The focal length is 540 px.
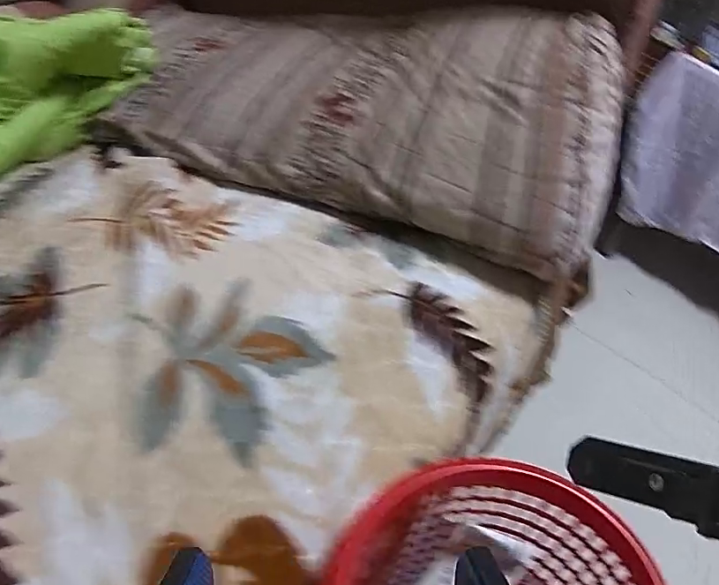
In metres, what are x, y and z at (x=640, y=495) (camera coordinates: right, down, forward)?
(0.097, 0.064, 0.158)

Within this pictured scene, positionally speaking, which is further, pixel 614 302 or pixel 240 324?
pixel 614 302

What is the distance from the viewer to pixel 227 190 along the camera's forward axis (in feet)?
1.86

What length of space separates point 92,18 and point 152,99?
0.451 ft

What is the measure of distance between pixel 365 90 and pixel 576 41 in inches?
9.27

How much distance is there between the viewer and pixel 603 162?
49.2 centimetres

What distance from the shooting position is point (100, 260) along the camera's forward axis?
0.42 meters

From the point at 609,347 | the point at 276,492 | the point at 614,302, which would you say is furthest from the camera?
the point at 614,302

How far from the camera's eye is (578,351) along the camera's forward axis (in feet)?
4.01

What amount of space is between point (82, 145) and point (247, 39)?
0.26 m

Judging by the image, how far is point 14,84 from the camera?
20.48 inches

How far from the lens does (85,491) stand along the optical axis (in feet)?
0.79

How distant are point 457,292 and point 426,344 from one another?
0.09m

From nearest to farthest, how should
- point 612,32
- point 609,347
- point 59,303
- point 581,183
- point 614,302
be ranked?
1. point 59,303
2. point 581,183
3. point 612,32
4. point 609,347
5. point 614,302

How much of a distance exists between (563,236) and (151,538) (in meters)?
0.42

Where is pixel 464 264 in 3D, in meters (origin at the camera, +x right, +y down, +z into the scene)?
(0.099, -0.029, 0.512)

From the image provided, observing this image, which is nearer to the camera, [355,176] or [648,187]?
[355,176]

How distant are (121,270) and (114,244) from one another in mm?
45

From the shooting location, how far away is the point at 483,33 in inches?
22.24

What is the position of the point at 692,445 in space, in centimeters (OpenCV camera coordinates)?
(77.2, 30.5, 103.9)

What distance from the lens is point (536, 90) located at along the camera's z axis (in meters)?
0.50

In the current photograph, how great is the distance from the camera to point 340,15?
73.2 centimetres

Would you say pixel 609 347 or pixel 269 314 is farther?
pixel 609 347
